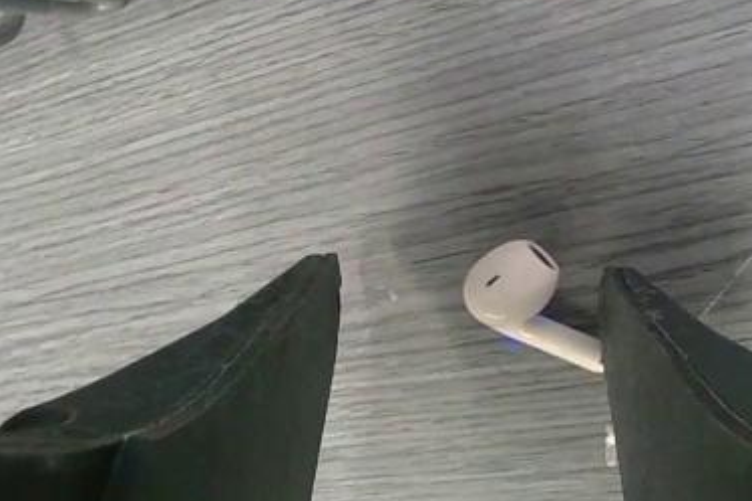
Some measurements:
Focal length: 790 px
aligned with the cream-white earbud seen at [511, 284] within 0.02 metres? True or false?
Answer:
true
